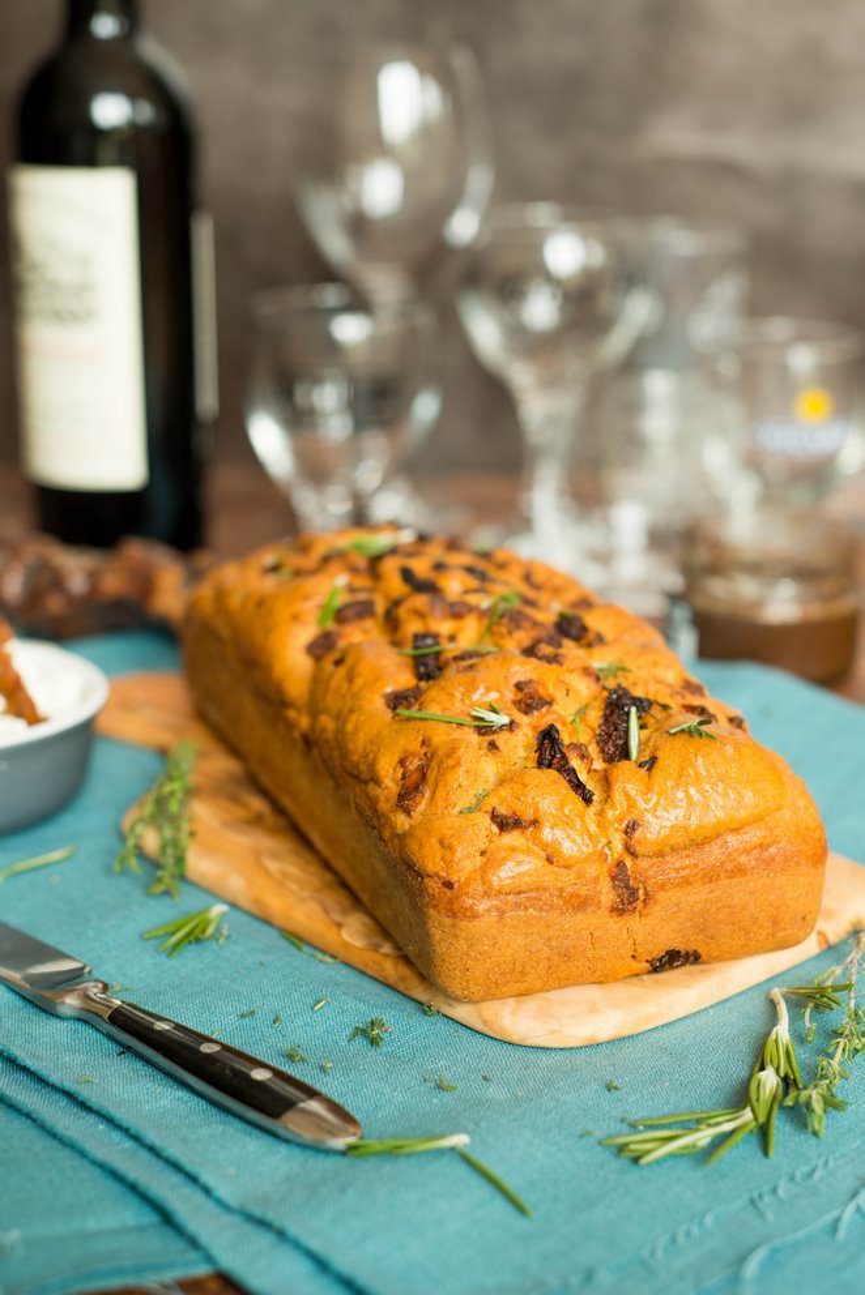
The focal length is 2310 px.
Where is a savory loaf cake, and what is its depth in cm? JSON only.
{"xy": [502, 765], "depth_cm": 54.9}
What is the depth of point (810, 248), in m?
0.955
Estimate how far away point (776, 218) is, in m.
0.955
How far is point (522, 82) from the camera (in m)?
0.974
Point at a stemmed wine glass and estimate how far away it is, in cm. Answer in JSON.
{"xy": [549, 338], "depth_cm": 84.7}
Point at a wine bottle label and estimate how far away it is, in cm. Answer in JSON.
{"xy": [80, 327], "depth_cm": 78.6}
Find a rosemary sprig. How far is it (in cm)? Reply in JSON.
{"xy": [723, 1120], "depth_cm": 50.5}
